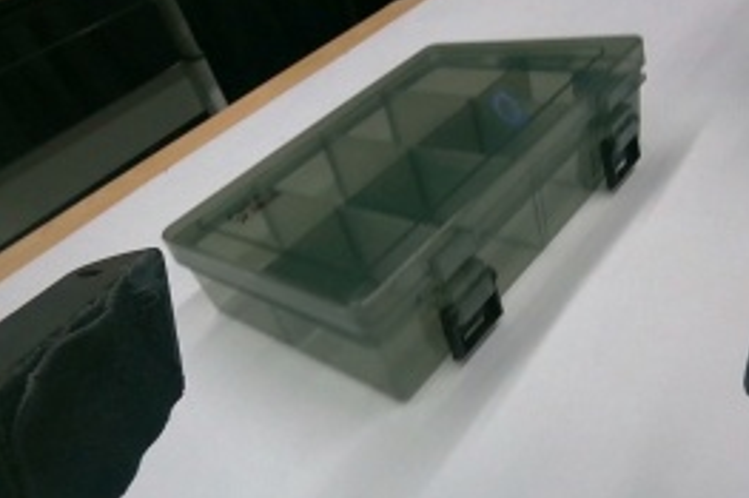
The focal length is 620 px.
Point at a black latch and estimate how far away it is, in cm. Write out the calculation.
Position in the image: (471, 314)
Opposite edges: (471, 260), (471, 351)
Apparent size = 351 − 260 = 91 px
Real size ≈ 3.4 cm
Distance = focal length × real size ÷ apparent size = 620 × 3.4 ÷ 91 = 23.2 cm
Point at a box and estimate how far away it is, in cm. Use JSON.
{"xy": [525, 132], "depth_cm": 24.6}
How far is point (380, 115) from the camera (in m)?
0.345
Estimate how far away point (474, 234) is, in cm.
21.9
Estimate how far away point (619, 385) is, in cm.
20.4
